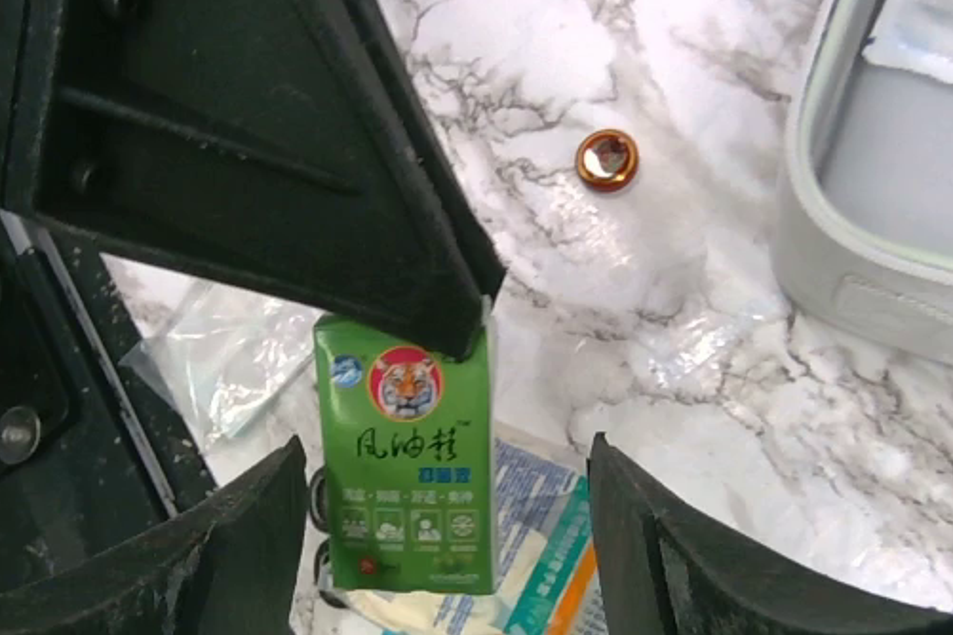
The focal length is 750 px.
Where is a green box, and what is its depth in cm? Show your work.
Pixel: (406, 413)
Edges: (325, 457), (491, 452)
Apparent size = sqrt((491 - 325)^2 + (457 - 452)^2) = 166 px
Real size ≈ 3.4 cm
Depth = focal length * real size / apparent size = 750 * 3.4 / 166 = 15.4 cm
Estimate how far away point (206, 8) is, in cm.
11.9
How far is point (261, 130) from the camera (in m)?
0.13
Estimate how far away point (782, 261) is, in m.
0.26
